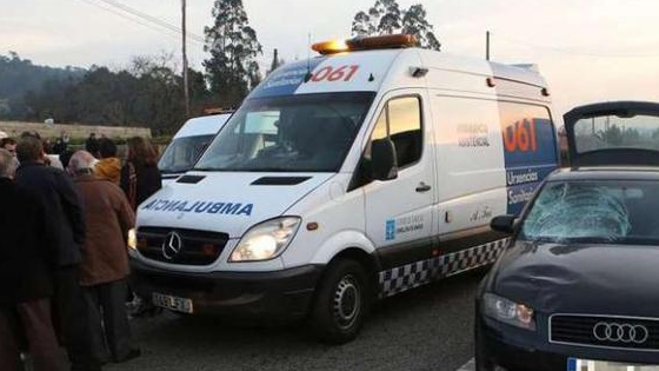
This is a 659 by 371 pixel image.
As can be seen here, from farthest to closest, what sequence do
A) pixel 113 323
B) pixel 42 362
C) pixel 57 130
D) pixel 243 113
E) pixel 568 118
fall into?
1. pixel 57 130
2. pixel 568 118
3. pixel 243 113
4. pixel 113 323
5. pixel 42 362

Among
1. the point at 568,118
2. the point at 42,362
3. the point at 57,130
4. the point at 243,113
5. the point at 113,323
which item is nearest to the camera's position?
the point at 42,362

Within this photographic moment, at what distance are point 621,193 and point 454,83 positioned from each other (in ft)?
8.49

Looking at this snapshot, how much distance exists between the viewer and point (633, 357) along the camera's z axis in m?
3.71

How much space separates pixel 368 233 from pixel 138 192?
2.53m

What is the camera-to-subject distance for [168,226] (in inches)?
227

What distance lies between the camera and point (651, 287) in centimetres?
397

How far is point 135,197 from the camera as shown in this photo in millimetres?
7282

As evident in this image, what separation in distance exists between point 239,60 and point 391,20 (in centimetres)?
1378

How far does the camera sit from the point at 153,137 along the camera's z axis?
54.2 meters

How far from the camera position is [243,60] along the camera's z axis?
204 feet

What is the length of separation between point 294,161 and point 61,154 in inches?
326

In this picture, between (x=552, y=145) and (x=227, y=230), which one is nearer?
(x=227, y=230)

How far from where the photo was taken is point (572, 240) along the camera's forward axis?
494 cm

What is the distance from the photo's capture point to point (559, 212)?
5398mm

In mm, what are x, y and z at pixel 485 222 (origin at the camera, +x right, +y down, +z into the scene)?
(1717, 400, 7739)

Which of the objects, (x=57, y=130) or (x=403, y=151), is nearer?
(x=403, y=151)

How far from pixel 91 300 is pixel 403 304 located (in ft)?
10.3

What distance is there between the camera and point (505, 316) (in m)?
4.16

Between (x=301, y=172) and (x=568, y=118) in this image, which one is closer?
(x=301, y=172)

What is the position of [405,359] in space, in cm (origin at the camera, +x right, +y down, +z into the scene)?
(59, 135, 544)

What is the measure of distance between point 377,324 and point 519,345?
2.67 meters

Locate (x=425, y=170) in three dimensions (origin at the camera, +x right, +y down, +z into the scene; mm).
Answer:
(917, -146, 6766)
